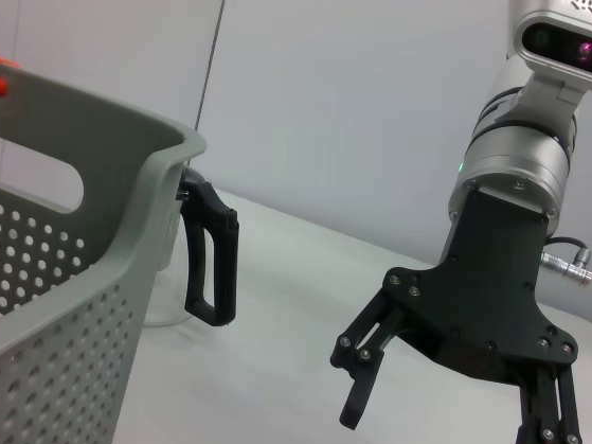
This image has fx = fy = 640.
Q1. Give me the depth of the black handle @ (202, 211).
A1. roughly 47cm

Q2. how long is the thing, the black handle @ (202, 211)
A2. roughly 11cm

